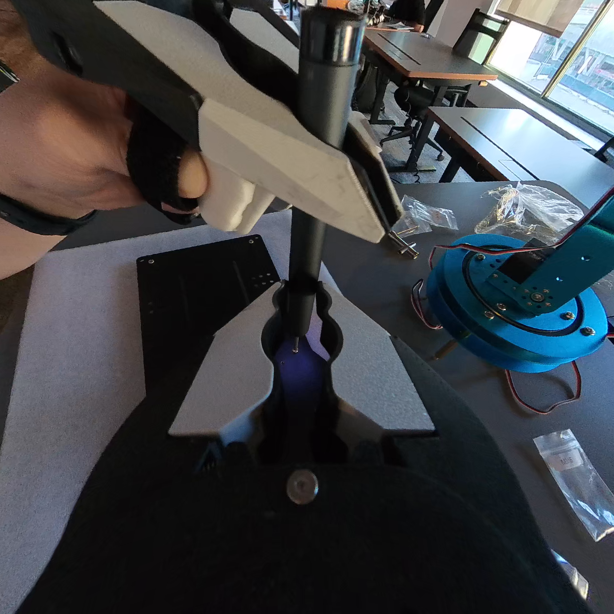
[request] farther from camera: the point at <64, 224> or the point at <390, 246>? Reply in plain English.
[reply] It would be the point at <390, 246>.
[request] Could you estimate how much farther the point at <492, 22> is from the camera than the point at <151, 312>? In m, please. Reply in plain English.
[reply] It's 1.820 m deeper.
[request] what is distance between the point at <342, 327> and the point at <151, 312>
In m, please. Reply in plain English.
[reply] Roughly 0.204 m in a straight line.
